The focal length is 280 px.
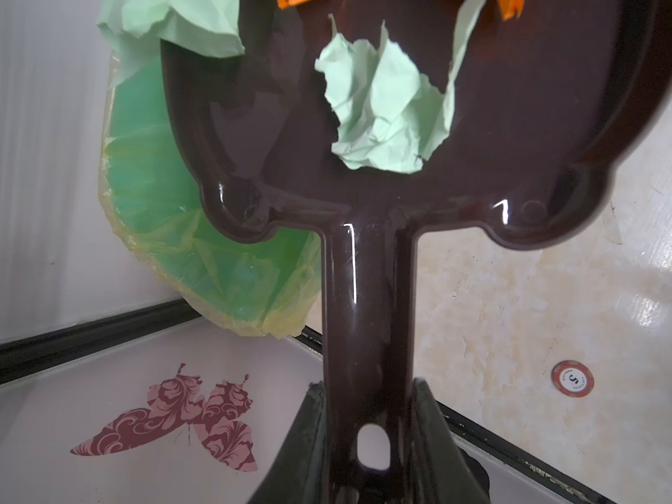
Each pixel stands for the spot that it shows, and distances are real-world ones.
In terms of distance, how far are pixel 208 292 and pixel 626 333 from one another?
415 mm

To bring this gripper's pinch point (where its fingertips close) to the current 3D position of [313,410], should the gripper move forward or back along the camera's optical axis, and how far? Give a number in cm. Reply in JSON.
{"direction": "back", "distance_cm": 2.2}

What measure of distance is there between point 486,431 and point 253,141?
0.44m

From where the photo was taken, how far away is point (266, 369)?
18.70 inches

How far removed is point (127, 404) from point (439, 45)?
0.46m

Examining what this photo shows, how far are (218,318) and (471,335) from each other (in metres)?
0.31

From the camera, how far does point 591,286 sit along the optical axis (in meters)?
0.29

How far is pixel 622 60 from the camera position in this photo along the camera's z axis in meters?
0.08

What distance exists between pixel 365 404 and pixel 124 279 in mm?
493

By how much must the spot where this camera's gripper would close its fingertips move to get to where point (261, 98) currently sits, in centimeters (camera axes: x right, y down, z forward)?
(-3.5, -9.9, 0.6)

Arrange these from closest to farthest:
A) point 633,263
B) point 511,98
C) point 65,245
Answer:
point 511,98 → point 633,263 → point 65,245

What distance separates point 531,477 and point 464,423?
10.7 centimetres

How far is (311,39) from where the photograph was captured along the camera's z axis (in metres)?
0.10

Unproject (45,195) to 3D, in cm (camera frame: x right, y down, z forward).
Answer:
(-33.1, -6.2, 35.7)

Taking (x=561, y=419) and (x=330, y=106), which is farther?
(x=561, y=419)

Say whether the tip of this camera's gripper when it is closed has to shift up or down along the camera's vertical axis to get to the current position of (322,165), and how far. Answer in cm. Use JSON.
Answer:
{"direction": "up", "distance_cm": 7.5}

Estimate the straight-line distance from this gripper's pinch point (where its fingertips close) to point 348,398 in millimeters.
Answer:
16

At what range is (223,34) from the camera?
0.09m

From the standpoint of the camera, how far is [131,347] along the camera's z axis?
1.455 ft

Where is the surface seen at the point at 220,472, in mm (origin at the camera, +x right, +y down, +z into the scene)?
(-120, 218, 321)

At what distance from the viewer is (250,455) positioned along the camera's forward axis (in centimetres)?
34.5

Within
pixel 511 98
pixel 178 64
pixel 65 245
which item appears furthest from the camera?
pixel 65 245

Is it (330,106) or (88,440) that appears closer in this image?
(330,106)

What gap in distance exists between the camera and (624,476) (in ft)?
0.96

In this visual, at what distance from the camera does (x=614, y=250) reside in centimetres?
27.8

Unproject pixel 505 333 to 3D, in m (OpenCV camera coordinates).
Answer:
(0.216, 0.096, 0.340)

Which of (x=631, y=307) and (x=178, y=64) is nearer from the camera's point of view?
(x=178, y=64)
